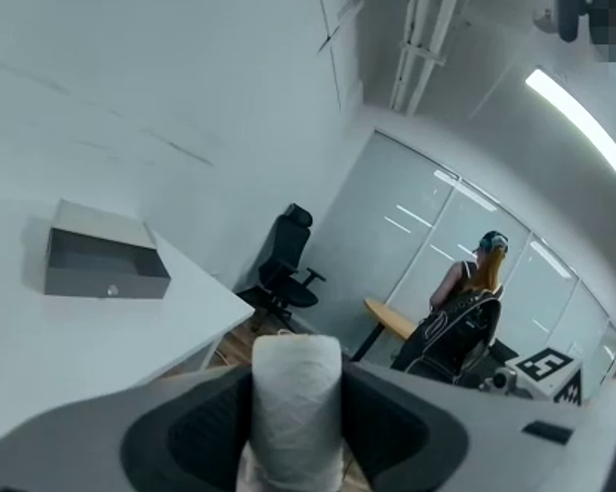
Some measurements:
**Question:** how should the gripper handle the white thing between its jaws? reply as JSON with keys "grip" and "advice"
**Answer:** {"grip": "gentle", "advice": "Hold it just firmly enough not to slip, and avoid crushing it."}

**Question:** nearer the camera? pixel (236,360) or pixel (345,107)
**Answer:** Between pixel (236,360) and pixel (345,107), the one more in the foreground is pixel (236,360).

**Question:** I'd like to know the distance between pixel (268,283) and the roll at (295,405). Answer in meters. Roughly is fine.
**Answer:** Straight-line distance, pixel (268,283) to the roll at (295,405): 2.1 m.

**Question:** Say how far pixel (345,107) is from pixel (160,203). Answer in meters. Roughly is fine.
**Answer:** As the crow flies, pixel (345,107) to pixel (160,203) is 2.0 m.

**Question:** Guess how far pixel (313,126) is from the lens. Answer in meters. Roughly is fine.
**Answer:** The distance between the camera and pixel (313,126) comes out to 1.7 m.

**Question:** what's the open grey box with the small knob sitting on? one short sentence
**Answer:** It's sitting on the white table.

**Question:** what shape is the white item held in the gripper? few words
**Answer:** roughly cylindrical

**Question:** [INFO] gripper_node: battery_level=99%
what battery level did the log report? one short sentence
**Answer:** The log reported a battery level of 99%.

